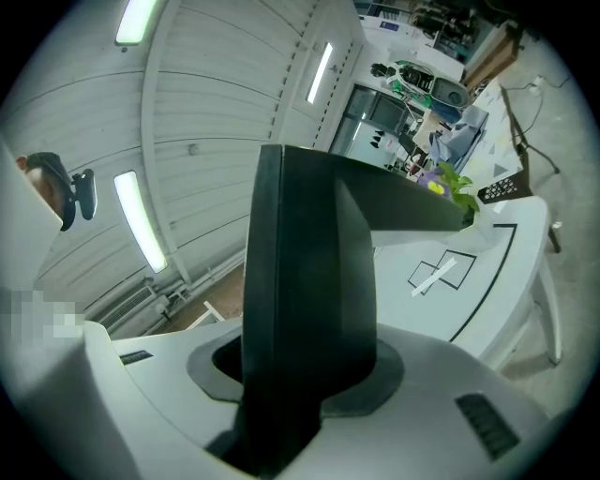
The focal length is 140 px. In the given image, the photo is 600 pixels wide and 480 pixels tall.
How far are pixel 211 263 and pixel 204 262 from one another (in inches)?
7.84

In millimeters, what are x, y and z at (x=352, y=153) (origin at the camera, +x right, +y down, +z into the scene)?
(1594, -2551, 3510)

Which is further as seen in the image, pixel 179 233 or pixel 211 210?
pixel 211 210

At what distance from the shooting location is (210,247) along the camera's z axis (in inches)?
96.78

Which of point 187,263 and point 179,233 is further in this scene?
point 187,263

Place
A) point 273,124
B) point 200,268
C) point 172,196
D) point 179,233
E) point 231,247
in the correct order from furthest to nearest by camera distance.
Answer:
point 231,247 > point 200,268 > point 273,124 > point 179,233 > point 172,196

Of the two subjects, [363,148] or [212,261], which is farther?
[363,148]

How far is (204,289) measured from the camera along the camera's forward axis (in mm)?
2252

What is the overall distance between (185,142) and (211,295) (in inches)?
97.27

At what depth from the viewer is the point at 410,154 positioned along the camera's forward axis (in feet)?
6.989

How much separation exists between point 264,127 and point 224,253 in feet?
8.458

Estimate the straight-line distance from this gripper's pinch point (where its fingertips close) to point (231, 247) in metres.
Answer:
3.253

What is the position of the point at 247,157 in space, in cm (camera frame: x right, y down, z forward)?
(-80.6, -138.9, 206.1)

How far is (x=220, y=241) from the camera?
103.64 inches

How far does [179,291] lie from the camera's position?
1.823m

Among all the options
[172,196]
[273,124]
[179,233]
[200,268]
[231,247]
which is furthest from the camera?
[231,247]

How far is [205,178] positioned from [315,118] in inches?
116.85

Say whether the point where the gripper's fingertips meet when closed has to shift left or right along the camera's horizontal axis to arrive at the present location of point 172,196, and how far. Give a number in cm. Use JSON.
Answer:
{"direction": "left", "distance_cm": 153.3}

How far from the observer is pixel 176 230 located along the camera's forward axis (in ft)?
5.430

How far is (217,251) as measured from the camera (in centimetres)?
270.9

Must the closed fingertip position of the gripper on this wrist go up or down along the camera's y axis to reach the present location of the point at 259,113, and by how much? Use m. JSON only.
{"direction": "up", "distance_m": 1.984}

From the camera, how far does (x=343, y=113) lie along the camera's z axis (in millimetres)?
3051

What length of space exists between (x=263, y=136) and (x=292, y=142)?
38.51 inches

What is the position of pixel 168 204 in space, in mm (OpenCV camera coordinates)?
(-1602, -469, 1376)

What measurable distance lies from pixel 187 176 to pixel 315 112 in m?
3.124

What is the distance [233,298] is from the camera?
2.459m

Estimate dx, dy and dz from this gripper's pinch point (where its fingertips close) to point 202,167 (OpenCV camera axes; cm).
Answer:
(-121.9, -103.4, 141.8)
